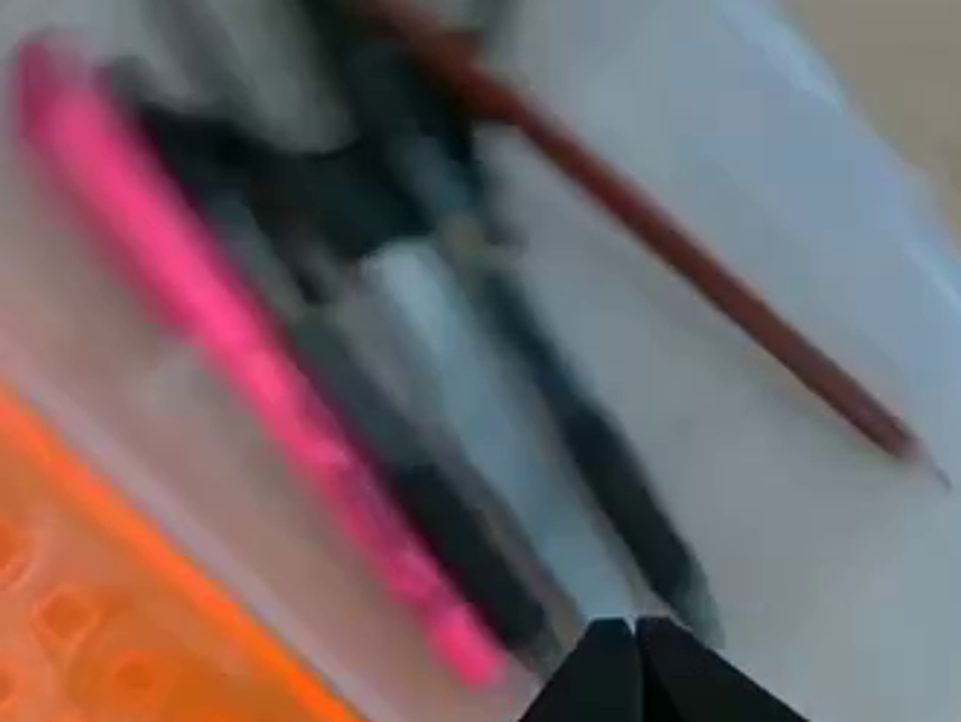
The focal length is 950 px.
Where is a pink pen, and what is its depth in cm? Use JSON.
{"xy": [74, 129], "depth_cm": 16.2}
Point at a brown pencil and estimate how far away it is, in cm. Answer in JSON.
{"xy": [487, 94], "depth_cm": 18.6}
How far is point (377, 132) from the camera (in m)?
0.175
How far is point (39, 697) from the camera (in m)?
0.170
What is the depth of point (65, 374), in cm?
17.1
